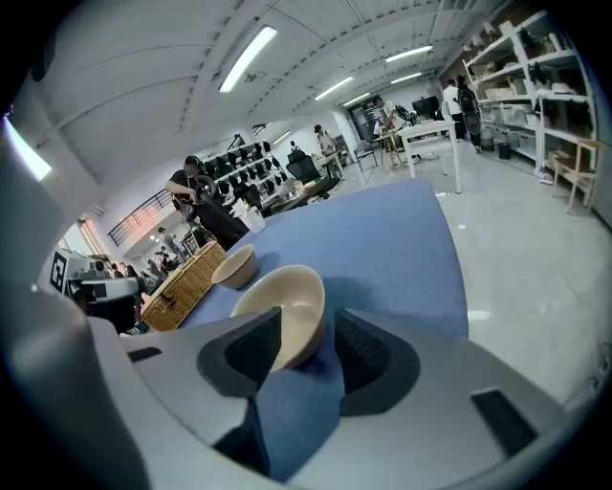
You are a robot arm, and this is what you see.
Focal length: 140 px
<question>What's the range from the camera to the spot at pixel (267, 168)?</question>
<answer>311.5cm.</answer>
<question>From this vantage point, how far off is the spot at pixel (300, 170)?</question>
<answer>242.1cm.</answer>
<question>Which of the spot at pixel (288, 295) and the spot at pixel (278, 238) is at the greater distance from the camera?</question>
<answer>The spot at pixel (278, 238).</answer>
